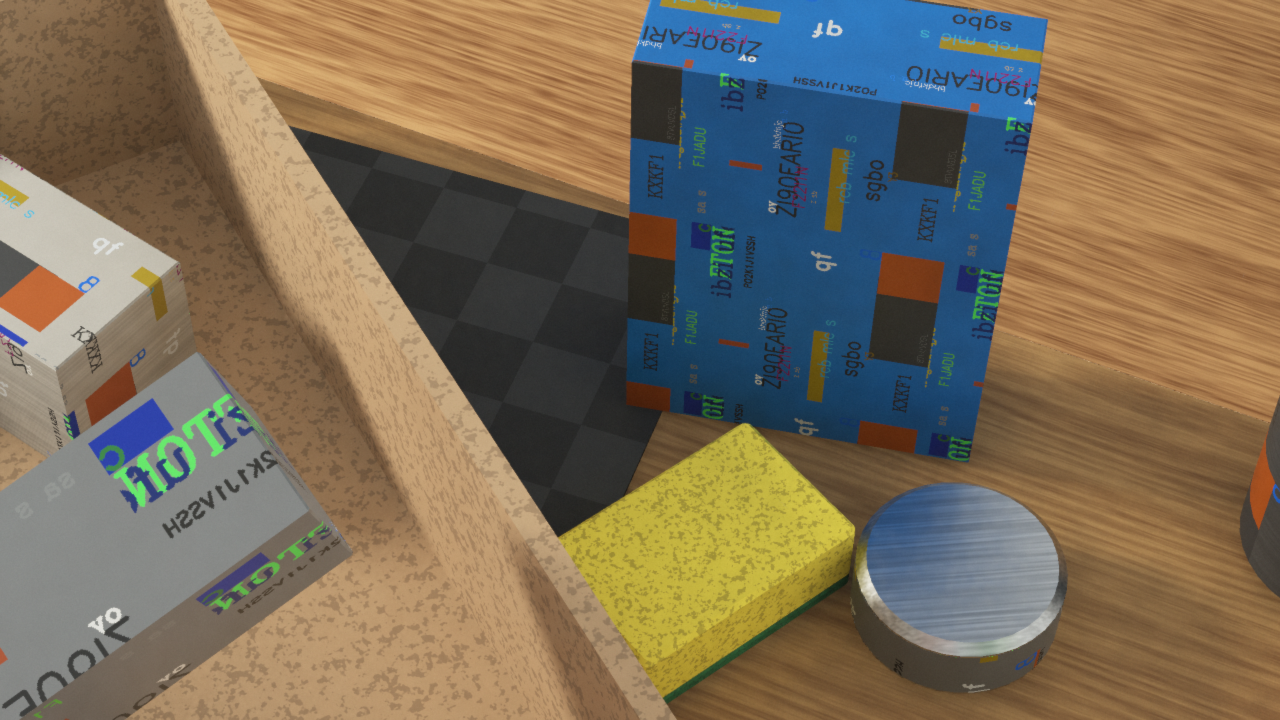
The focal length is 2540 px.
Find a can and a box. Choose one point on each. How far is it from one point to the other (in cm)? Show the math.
Can: pixel (958, 587), depth ≈ 100.6 cm
Box: pixel (825, 212), depth ≈ 98.6 cm
Offset in the image plane ≈ 15.7 cm
Depth offset = 100.6 − 98.6 = 2.0 cm
Straight-line distance = √(offset in the image plane² + depth offset²) = √(15.7² + 2.0²) = 15.8 cm
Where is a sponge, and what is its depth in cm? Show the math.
Pixel: (712, 557)
Opposite edges: (666, 471), (772, 633)
Size in the image = √((772 − 666)² + (633 − 471)²) = 194 px
Physical size ≈ 7.8 cm
Depth = focal length × physical size ÷ size in the image = 2540 × 7.8 ÷ 194 = 102.1 cm
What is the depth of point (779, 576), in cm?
100.2
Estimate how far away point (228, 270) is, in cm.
114.7
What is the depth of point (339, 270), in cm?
100.9
